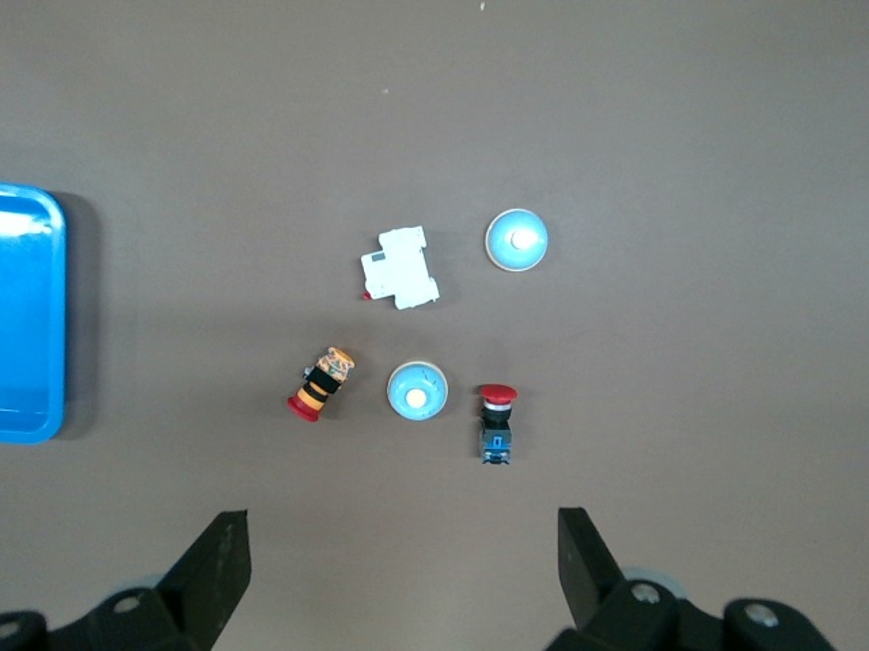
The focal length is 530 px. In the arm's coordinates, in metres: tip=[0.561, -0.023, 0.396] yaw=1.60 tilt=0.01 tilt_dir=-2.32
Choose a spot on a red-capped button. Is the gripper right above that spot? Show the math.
Red-capped button: pixel (498, 393)
Where the gripper would land: (426, 342)
Gap right in the image ≈ 0.074 m
Gap up in the image ≈ -0.050 m
Image right, in the arm's axes = (cos(yaw), sin(yaw)) = (cos(1.60), sin(1.60)) = (-0.029, 1.000)
Image up, in the arm's axes = (-sin(yaw), cos(yaw)) = (-1.000, -0.029)
Move = gap right × image right + gap up × image up = 0.074 × (-0.029, 1.000) + (-0.050) × (-1.000, -0.029) = (0.048, 0.075) m
Goal = tip + move = (0.561, -0.023) + (0.048, 0.075) = (0.609, 0.052) m
Distance to move = √(0.048² + 0.075²) = 0.089 m
Lined up (within 0.02 m)? 0.089 ≥ 0.02, so no
